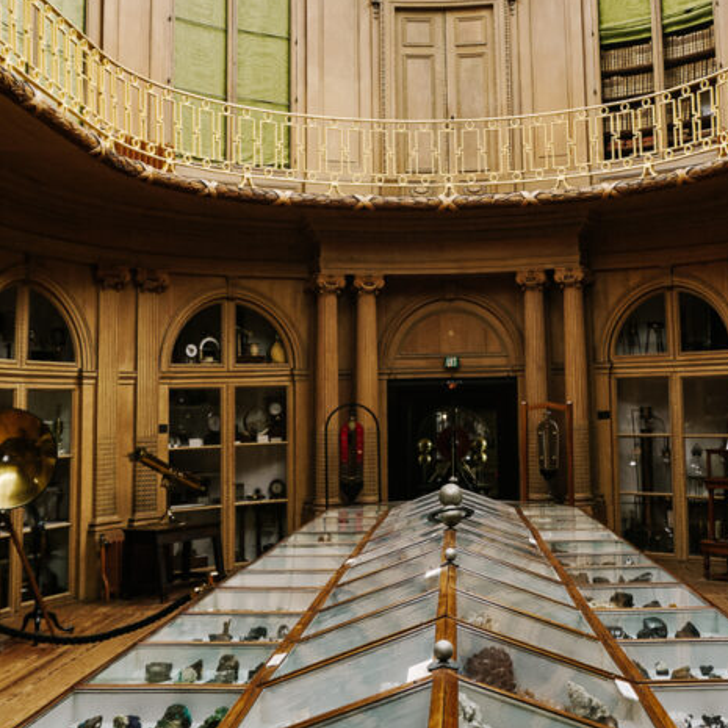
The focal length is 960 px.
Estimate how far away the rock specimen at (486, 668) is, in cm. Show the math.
Endpoints: (462, 671), (514, 671)
Actual span ~ 14.3 cm
Apparent span = 514 - 462 = 52 px
Distance from the camera = focal length * actual span / apparent span = 960 * 14.3 / 52 = 264.0 cm
